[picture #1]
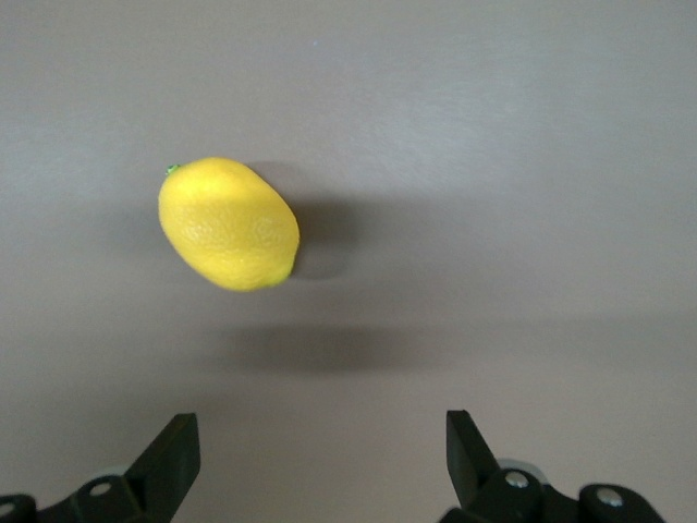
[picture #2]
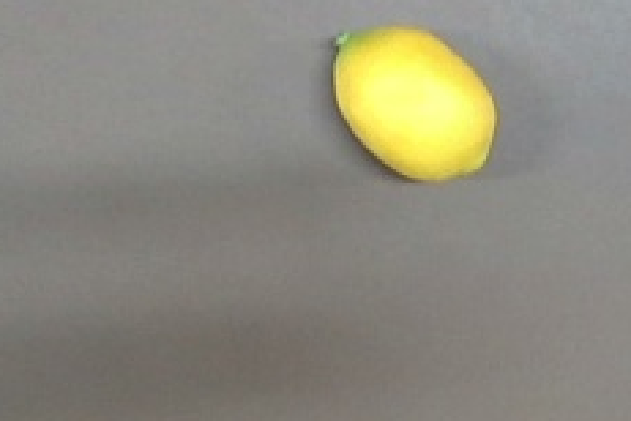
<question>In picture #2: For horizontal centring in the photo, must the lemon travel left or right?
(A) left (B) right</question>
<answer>A</answer>
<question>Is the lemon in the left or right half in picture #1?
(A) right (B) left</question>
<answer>B</answer>
